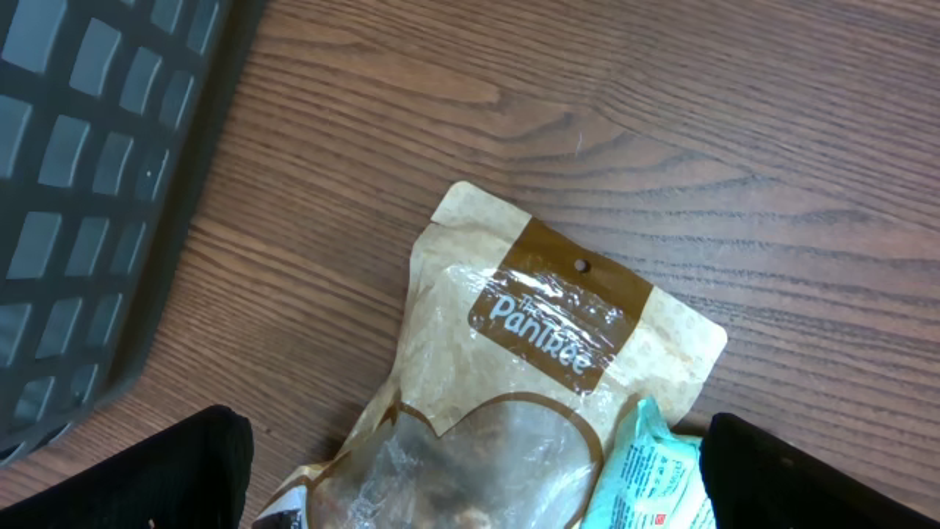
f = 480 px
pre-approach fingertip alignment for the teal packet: right: 7.9 cm, down: 10.7 cm
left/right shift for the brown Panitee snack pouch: right: 3.6 cm
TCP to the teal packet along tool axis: 7.0 cm
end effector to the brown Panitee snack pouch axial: 11.6 cm
